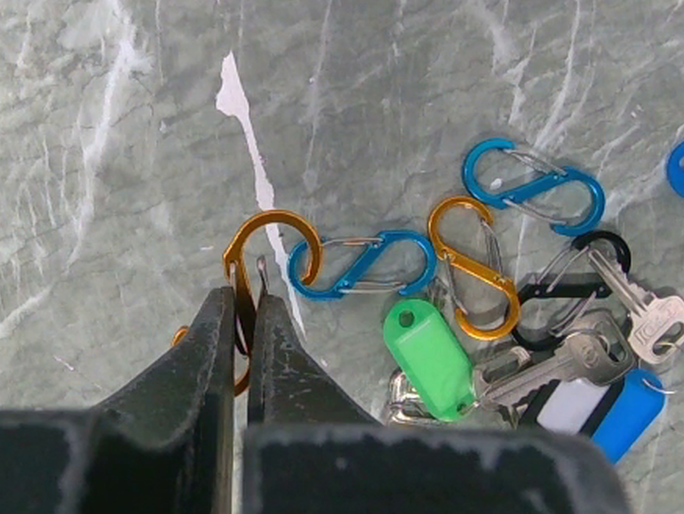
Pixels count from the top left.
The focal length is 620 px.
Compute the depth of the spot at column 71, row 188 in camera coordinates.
Approximately 0.206 m.

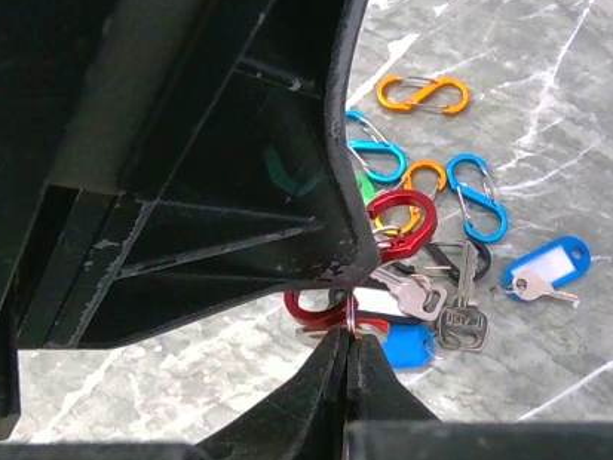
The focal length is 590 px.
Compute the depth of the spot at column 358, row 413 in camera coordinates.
Approximately 0.089 m.

